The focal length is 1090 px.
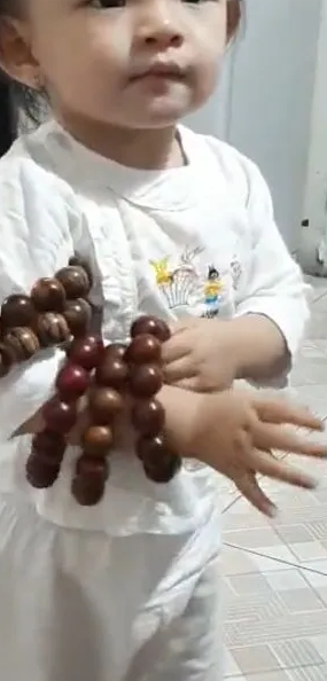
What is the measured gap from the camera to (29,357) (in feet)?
1.72

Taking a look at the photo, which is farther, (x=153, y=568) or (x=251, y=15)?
(x=251, y=15)

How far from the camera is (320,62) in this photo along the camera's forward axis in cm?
237

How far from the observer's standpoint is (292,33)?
2195 millimetres

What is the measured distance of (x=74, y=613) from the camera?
642 millimetres

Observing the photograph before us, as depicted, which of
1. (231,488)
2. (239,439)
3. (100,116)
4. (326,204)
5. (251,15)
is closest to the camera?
(239,439)

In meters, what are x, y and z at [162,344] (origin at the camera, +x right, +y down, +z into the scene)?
(0.00, 0.00, 0.55)

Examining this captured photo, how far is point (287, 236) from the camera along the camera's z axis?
239 cm

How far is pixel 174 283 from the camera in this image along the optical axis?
2.10 feet

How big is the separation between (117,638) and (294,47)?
1776 millimetres

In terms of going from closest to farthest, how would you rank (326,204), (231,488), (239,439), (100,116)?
(239,439), (100,116), (231,488), (326,204)

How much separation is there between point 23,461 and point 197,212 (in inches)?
7.1

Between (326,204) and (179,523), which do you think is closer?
(179,523)

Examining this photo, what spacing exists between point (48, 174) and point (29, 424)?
5.7 inches

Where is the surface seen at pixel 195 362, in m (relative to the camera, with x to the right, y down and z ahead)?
(0.02, 0.01, 0.56)

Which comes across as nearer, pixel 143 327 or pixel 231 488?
pixel 143 327

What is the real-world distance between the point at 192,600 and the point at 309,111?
1.84m

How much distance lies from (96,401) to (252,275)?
0.74 ft

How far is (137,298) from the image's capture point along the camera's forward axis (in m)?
0.63

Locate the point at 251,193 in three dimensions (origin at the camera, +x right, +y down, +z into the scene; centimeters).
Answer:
(6, -10, 71)

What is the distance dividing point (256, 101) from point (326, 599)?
3.87 ft

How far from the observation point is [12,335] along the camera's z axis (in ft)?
1.70

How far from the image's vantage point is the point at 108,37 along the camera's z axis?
0.56 metres
